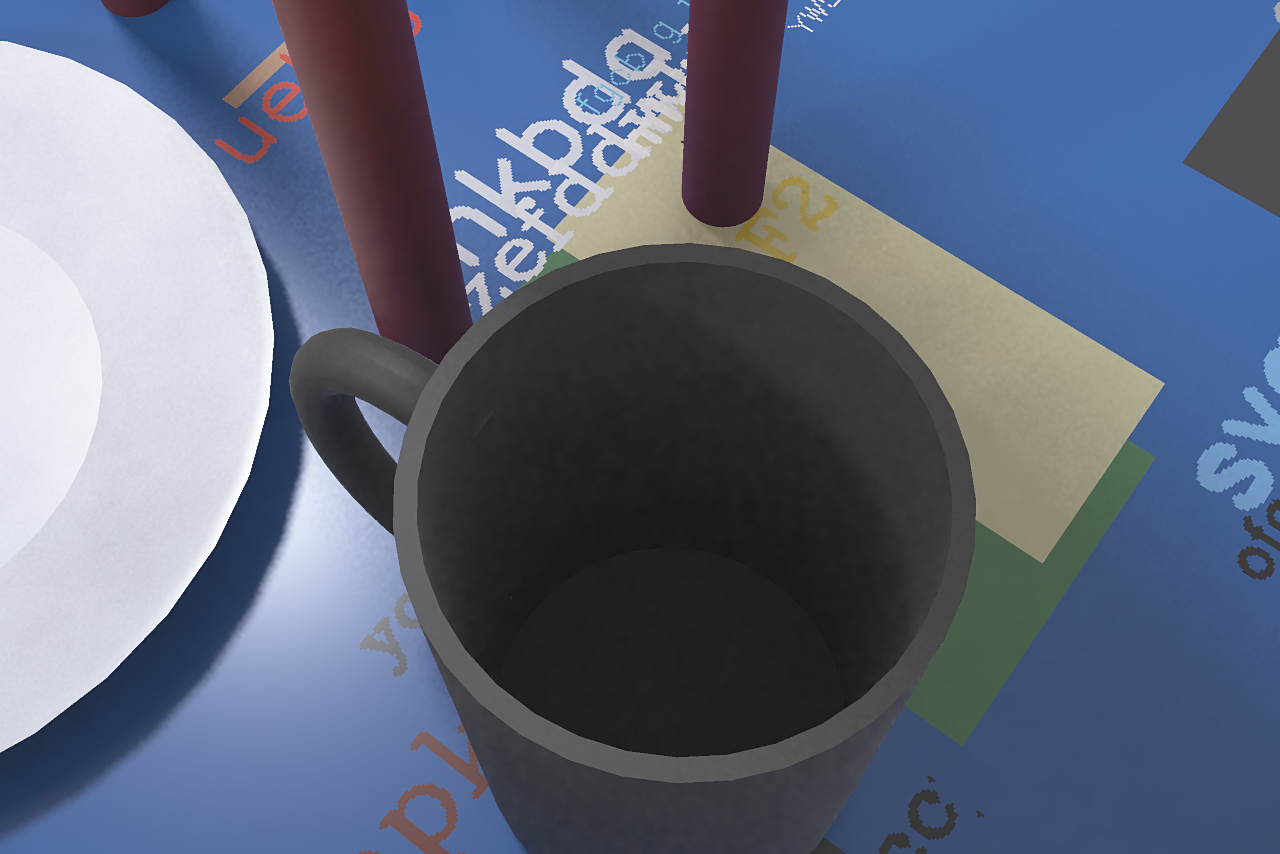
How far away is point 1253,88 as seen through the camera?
35.8 centimetres

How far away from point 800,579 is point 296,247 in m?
0.138

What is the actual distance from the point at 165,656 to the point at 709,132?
15.2cm

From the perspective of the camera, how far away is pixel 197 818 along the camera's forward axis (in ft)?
0.935

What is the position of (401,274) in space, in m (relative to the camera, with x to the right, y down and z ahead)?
(-0.043, -0.027, 0.270)

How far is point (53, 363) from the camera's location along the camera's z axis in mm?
322

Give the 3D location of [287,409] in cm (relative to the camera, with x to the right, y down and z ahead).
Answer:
(-7.5, -0.4, 32.2)

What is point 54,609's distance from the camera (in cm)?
29.1

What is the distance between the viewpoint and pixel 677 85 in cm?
35.8

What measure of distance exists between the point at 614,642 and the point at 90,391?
0.407 ft

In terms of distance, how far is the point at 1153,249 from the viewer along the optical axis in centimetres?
33.9

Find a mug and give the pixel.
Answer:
[664, 540]

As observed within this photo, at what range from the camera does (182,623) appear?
0.301m

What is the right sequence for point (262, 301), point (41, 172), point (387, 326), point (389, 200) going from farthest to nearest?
point (41, 172) > point (262, 301) > point (387, 326) > point (389, 200)

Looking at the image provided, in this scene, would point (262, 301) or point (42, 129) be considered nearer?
point (262, 301)

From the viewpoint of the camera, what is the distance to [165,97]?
1.171 feet

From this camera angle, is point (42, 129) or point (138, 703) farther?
point (42, 129)

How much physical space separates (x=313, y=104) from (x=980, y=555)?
16.1 centimetres
